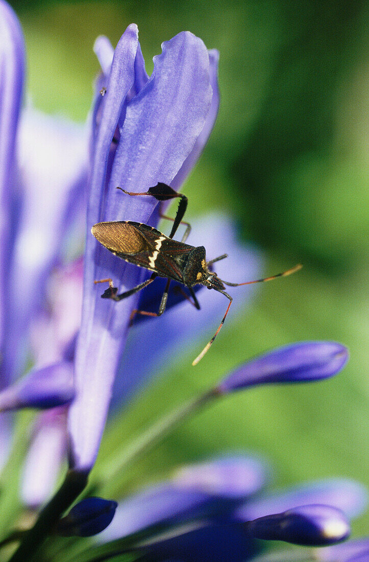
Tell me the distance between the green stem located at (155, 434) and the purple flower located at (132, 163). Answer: 3.7 centimetres.
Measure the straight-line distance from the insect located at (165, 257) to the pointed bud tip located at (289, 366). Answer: 2.1 centimetres.
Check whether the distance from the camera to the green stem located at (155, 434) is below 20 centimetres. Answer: Yes.
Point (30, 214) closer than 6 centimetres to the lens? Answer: No.
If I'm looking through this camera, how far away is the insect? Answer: 11.3 centimetres.
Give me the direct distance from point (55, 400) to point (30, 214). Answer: 3.6 centimetres.
